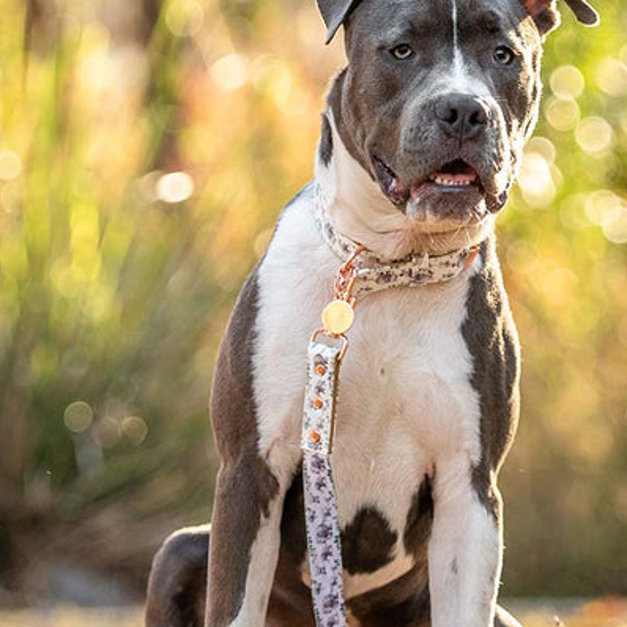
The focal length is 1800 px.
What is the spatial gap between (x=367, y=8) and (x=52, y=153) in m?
6.43

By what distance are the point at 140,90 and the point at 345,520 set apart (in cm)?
727

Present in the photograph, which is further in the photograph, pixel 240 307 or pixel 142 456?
pixel 142 456

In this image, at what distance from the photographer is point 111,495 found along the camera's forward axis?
10279 mm

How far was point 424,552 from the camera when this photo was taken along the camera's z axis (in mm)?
4039

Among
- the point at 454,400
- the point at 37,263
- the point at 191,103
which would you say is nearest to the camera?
the point at 454,400

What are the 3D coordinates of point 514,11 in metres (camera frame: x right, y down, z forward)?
(0.45, -0.68, 4.03)

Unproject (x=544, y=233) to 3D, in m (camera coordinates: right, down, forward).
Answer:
(1.65, -0.57, 12.83)

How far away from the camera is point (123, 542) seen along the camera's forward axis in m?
10.3

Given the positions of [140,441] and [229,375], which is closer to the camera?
[229,375]

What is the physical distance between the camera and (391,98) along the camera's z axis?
12.4ft

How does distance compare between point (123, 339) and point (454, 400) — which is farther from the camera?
point (123, 339)

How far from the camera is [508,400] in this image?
392 cm

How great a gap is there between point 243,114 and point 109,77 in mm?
1042

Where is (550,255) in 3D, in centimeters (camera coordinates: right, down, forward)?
(170, -41, 1282)

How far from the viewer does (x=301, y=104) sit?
465 inches

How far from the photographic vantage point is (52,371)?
9.99 meters

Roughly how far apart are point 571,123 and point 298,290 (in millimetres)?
9099

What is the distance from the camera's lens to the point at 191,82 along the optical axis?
41.2 feet

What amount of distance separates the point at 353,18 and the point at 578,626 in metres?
5.87

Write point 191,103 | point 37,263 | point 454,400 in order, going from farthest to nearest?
point 191,103, point 37,263, point 454,400

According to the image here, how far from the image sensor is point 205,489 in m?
10.5
